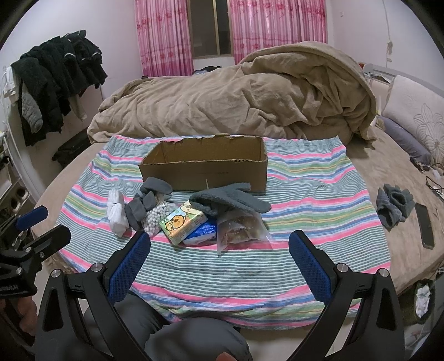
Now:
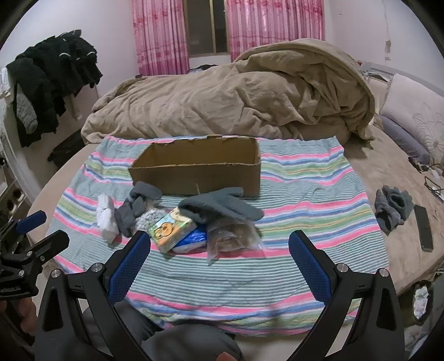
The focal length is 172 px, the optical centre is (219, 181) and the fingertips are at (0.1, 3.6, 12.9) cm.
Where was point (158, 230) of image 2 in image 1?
[170, 222]
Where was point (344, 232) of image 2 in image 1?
[347, 227]
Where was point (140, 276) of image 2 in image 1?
[150, 268]
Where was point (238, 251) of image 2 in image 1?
[247, 243]
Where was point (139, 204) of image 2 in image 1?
[150, 198]
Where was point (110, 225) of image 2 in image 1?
[121, 219]
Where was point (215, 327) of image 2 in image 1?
[221, 320]
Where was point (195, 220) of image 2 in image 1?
[205, 213]
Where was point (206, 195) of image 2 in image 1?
[215, 190]
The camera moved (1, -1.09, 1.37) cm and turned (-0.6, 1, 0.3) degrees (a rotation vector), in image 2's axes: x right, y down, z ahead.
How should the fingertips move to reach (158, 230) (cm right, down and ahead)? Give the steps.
Match in image 1: (170, 222)
Lens distortion: small
With the camera's turn undone = (170, 222) rotated by (0.6, -1, -0.3) degrees = (167, 221)
Parallax in x = 167 - 158 = 9 px, too small to triangulate
Depth ≈ 23.0 cm
Right of the camera ≈ -8.7 cm
Down from the camera ≈ 6.9 cm
Offset = (right, down, depth) - fingertips = (-8.7, 6.9, 23.0) - (0.1, 3.6, 12.9) = (-8.8, 3.3, 10.1) cm
Between the fingers? no
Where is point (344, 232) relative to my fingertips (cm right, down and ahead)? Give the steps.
Match in image 1: (347, 227)
Lens distortion: too large to triangulate
Depth ≈ 24.5 cm
Right of the camera ≈ 23.2 cm
Down from the camera ≈ 9.4 cm
Offset = (right, down, depth) - fingertips = (23.2, 9.4, 24.5) - (0.1, 3.6, 12.9) = (23.1, 5.8, 11.6) cm
Between the fingers? no
